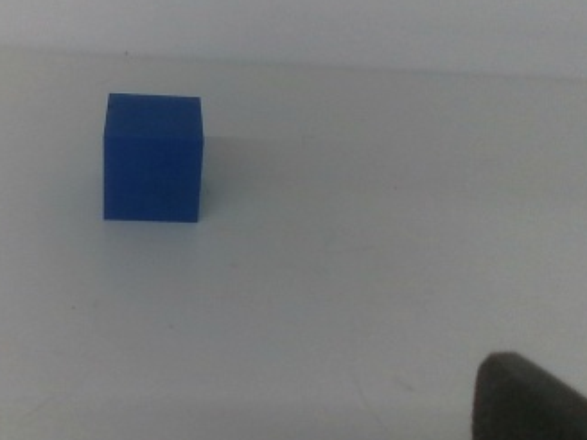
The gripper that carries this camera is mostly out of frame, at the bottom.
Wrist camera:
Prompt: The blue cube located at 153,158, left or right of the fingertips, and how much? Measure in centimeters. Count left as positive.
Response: 3.2

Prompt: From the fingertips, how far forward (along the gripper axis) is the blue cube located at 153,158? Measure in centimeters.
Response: 29.7

